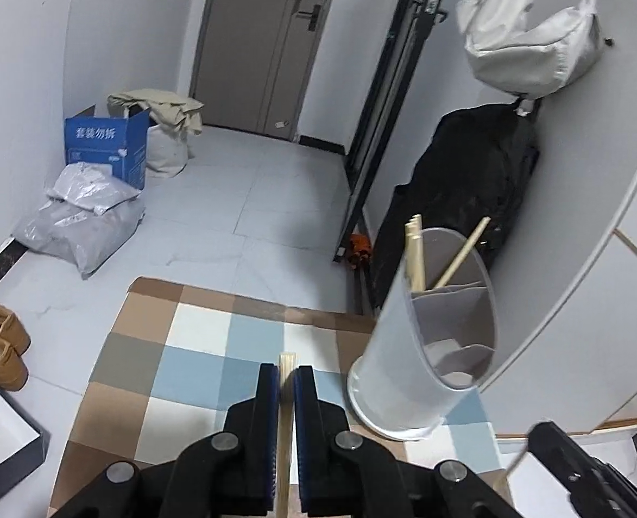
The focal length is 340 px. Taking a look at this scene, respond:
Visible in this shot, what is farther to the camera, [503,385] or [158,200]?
[158,200]

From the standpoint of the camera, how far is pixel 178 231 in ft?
3.820

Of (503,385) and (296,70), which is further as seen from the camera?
(296,70)

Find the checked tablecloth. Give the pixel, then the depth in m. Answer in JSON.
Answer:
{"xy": [198, 375], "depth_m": 0.291}

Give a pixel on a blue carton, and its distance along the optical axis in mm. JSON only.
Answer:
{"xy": [108, 142], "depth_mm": 1000}

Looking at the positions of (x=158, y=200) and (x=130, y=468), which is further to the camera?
(x=158, y=200)

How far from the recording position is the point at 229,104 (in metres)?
2.284

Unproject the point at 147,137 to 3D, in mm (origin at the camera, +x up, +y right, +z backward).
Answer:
(562, -739, -1288)

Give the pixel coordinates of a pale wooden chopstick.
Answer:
(282, 495)

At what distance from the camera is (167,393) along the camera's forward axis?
0.865 ft

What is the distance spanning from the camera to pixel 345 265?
1.286 m

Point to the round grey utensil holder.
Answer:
[426, 354]

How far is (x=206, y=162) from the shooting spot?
5.678 feet

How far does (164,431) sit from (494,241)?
541 millimetres

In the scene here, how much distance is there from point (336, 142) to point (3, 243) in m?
2.256

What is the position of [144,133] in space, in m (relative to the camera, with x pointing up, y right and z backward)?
(0.535, -0.691, -1.173)

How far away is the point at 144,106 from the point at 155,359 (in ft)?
4.573

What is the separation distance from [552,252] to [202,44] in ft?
8.160

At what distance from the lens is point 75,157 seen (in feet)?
3.251

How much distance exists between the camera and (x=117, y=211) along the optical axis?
97.8cm

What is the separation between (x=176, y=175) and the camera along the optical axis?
1.521 meters
